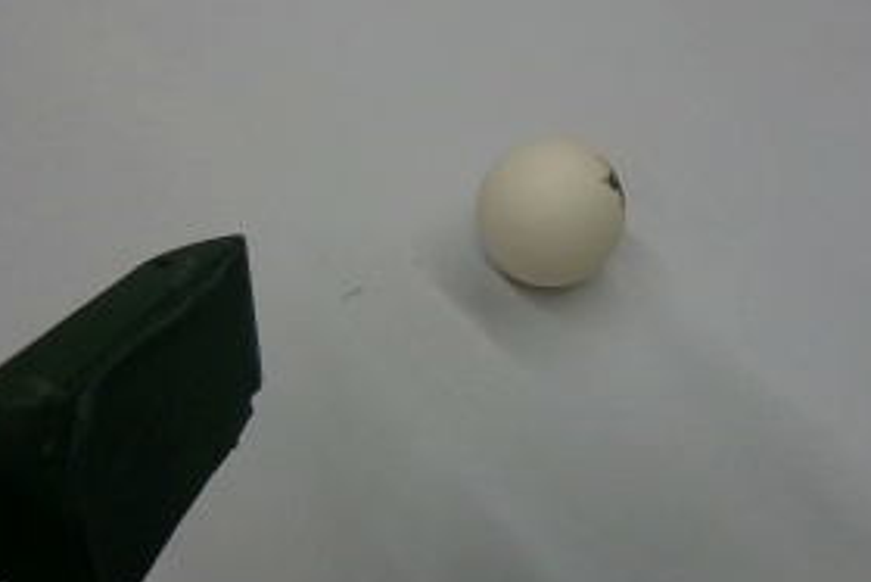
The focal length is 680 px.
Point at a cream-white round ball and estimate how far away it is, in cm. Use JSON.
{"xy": [549, 213], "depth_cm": 16.4}
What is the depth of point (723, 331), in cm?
18.4
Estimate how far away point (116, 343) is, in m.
0.06
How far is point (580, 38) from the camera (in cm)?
27.0
